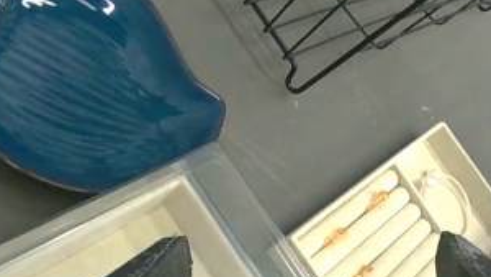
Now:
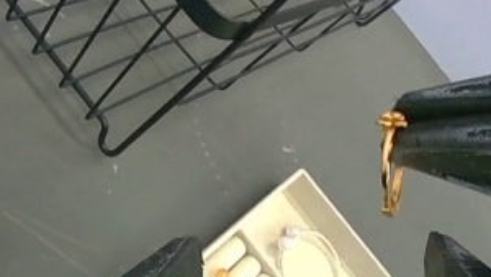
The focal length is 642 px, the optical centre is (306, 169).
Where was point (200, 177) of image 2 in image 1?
[359, 121]
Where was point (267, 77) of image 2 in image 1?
[408, 46]
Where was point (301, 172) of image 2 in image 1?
[442, 125]
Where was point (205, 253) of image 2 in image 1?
[370, 176]
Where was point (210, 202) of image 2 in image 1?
[366, 142]
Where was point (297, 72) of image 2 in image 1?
[431, 45]
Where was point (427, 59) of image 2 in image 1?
out of view
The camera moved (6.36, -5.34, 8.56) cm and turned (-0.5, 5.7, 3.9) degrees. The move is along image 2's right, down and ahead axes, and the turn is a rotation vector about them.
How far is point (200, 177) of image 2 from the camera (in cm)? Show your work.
Match in image 1: (359, 121)
Lens distortion: small
Without the rotation = (359, 121) rotated by (0.5, -5.7, -3.9) degrees = (292, 114)
Parallax in x = 292 − 200 = 92 px
Pixels from centre = 292 − 306 = -14 px
Depth = (focal length × move right − pixels from centre × move ahead) ÷ parallax = (642 × 6.36 − (-14) × 8.56) ÷ 92 = (4083.12 − (-119.84)) ÷ 92 = 4202.96 ÷ 92 = 45.7 cm
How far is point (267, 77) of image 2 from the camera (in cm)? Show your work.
Match in image 1: (408, 46)
Lens distortion: small
Without the rotation = (408, 46) rotated by (0.5, -5.7, -3.9) degrees = (335, 37)
Parallax in x = 335 − 267 = 68 px
Pixels from centre = 335 − 306 = 29 px
Depth = (focal length × move right − pixels from centre × move ahead) ÷ parallax = (642 × 6.36 − 29 × 8.56) ÷ 68 = (4083.12 − 248.24) ÷ 68 = 3834.88 ÷ 68 = 56.4 cm
